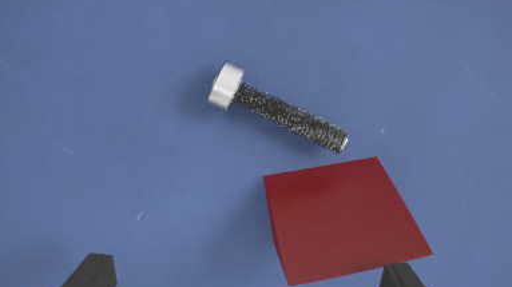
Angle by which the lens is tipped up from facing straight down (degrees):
4 deg
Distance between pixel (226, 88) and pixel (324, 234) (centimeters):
7.0 cm
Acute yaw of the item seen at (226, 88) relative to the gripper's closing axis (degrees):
24 deg
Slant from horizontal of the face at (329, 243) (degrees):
58 deg
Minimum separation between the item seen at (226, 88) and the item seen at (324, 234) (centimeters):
1.0 cm
